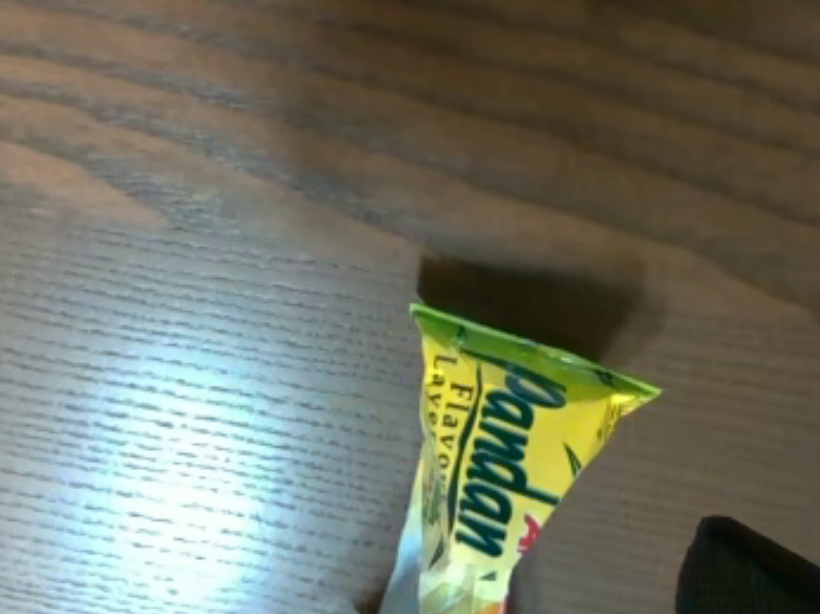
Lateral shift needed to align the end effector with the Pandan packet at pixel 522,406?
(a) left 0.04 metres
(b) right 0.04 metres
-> b
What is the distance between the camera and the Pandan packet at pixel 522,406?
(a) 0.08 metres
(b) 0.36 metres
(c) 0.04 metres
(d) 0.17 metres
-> d
